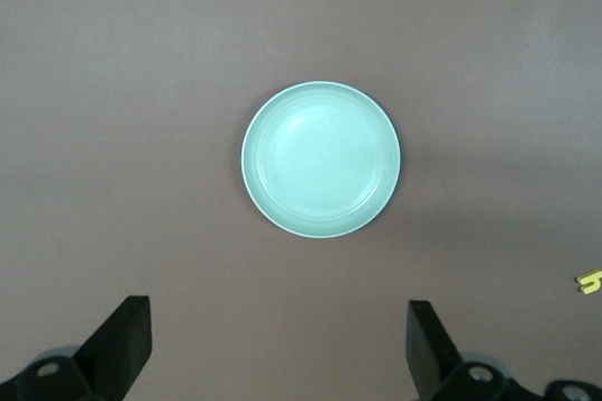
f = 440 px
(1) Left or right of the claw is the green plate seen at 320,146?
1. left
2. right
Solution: 2.
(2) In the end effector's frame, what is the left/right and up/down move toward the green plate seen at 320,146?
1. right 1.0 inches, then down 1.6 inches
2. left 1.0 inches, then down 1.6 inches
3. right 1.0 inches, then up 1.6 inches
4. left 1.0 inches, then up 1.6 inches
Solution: 3.
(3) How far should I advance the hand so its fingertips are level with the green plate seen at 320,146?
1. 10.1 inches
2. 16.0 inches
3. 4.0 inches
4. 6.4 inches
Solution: 2.
